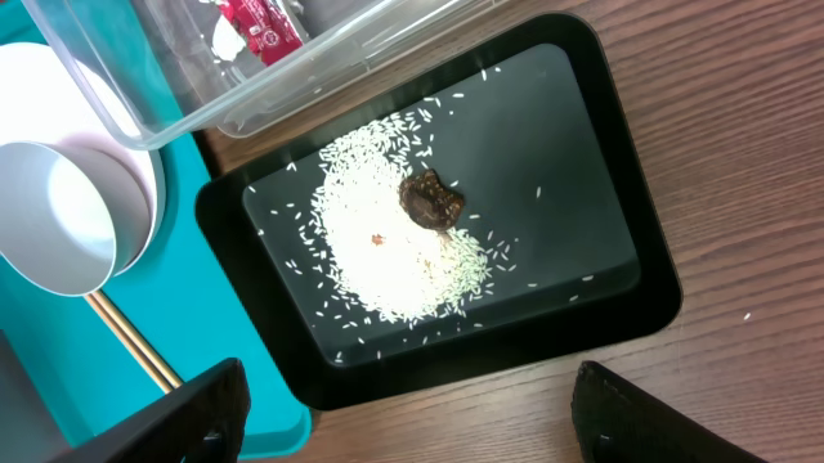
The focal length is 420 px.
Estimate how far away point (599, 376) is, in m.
0.083
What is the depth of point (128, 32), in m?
0.277
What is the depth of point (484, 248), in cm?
28.6
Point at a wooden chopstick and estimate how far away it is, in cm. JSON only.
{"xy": [152, 372], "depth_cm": 39.0}
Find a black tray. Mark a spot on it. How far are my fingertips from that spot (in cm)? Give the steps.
Where the fingertips would meet: at (407, 383), depth ≈ 9.5 cm
Black tray: at (533, 134), depth ≈ 25.7 cm
Ahead = object depth - fingertip depth = 25.7 - 9.5 = 16.2 cm
Right of the fingertips ≈ 7.7 cm
Down from the fingertips ≈ -9.4 cm
Straight-line distance = sqrt(ahead^2 + right^2 + down^2) = sqrt(16.2^2 + 7.7^2 + (-9.4)^2) = 20.3 cm
